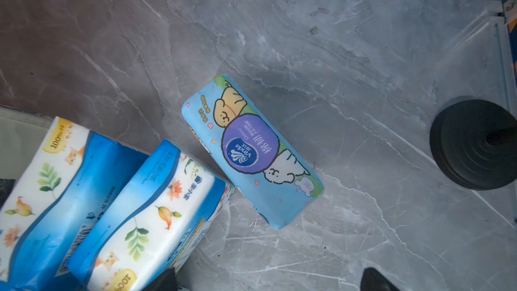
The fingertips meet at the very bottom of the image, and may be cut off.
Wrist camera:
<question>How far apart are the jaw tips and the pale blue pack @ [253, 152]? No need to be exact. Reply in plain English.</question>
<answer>Close to 4 inches.</answer>
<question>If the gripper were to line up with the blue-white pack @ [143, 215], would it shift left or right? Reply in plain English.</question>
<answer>Pretty sure it's left.</answer>
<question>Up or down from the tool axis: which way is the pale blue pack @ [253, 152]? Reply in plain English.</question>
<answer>To aim directly at the pale blue pack @ [253, 152], the end effector must shift, in its own frame, up.</answer>
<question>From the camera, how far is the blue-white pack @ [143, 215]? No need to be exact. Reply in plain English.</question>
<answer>About 7 inches from the camera.</answer>
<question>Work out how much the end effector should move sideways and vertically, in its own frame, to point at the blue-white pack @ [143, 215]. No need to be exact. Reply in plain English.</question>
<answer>It's 4 inches to the left and 1 inch down in the gripper's frame.</answer>
